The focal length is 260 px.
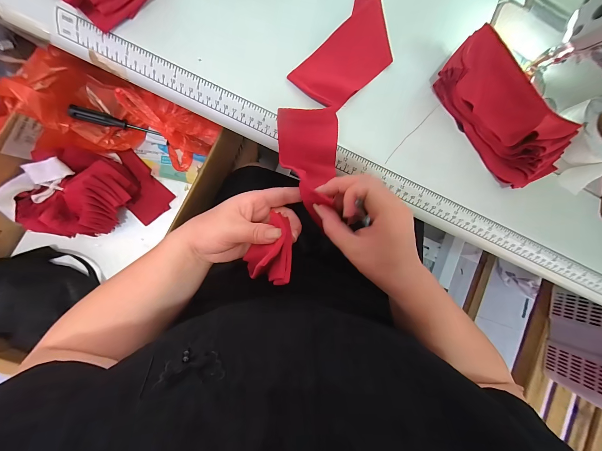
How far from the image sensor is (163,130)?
459mm

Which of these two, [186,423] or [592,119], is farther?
[592,119]

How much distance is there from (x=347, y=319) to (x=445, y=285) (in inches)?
36.82

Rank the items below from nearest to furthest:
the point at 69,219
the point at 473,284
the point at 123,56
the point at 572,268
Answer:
the point at 123,56 → the point at 572,268 → the point at 69,219 → the point at 473,284

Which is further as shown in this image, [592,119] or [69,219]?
[69,219]

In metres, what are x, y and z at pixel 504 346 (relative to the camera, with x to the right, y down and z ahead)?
(0.796, 0.474, 1.002)

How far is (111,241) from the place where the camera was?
0.538 m

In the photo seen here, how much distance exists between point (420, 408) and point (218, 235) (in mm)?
221

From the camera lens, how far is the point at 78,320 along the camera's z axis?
0.257 meters

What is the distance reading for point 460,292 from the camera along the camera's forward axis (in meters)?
1.076

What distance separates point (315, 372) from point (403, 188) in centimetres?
22.2

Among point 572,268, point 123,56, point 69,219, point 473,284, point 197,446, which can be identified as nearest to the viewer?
point 197,446

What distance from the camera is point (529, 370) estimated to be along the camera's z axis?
0.661m

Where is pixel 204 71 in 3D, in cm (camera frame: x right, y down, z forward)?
(-10.1, -16.2, 27.0)

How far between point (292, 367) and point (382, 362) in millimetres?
77

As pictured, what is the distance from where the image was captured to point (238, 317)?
0.767ft

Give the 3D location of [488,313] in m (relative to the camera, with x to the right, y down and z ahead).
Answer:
(0.878, 0.414, 1.200)

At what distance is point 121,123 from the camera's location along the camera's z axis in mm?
491

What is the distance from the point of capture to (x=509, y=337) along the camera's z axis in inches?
38.24

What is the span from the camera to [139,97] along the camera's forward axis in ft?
1.456

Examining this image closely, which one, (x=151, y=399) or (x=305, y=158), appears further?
(x=305, y=158)

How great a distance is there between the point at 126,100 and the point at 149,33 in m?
0.237

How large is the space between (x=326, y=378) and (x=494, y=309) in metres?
1.321
